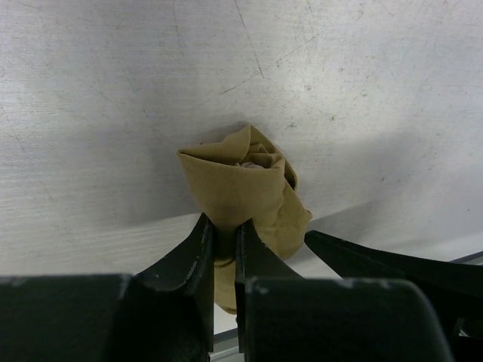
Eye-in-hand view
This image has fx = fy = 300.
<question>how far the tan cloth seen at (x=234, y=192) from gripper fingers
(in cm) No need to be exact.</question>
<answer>3</answer>
